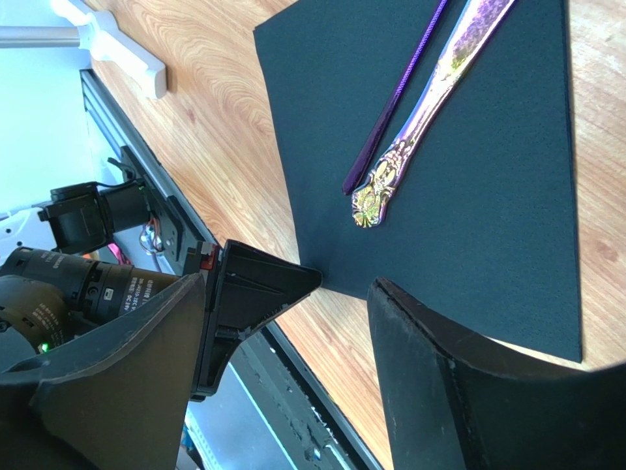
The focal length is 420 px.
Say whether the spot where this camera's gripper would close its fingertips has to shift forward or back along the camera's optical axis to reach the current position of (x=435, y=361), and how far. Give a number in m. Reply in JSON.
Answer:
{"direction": "back", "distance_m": 0.069}

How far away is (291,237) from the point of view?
34.9 centimetres

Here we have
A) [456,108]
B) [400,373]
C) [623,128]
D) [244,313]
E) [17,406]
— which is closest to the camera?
[17,406]

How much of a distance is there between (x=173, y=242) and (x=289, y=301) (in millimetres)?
309

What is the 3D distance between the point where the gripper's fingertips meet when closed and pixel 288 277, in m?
0.159

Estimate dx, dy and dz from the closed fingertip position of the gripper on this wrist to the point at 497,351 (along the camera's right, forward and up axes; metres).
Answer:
(0.046, -0.067, -0.006)

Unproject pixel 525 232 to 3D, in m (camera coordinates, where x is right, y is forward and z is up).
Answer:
(0.096, 0.196, 0.001)

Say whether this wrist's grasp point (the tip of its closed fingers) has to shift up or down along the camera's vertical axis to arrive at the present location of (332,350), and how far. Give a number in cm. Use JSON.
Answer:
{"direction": "down", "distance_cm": 7.9}

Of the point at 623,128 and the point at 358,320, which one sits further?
the point at 358,320

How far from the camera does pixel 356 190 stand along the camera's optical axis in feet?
0.885

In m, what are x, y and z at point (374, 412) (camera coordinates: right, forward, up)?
(0.048, 0.334, -0.139)

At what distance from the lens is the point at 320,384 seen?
392 mm

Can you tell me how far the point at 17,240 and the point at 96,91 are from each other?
338 millimetres

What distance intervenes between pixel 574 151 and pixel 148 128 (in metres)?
0.500

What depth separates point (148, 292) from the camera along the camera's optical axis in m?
0.259

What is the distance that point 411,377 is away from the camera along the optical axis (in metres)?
0.095

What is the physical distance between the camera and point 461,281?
232 mm

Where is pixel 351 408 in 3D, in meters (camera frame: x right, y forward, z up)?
(0.032, 0.359, -0.147)

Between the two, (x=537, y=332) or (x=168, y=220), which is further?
(x=168, y=220)

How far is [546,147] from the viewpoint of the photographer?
178 mm

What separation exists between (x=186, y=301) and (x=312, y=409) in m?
0.330

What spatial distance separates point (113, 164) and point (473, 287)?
0.591m

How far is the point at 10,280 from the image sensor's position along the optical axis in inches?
8.34

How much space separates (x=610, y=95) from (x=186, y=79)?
14.22 inches

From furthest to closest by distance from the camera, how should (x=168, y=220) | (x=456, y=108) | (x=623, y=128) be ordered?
(x=168, y=220) → (x=456, y=108) → (x=623, y=128)

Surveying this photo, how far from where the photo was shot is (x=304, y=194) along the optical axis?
317 millimetres

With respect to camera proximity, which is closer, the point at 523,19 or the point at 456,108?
the point at 523,19
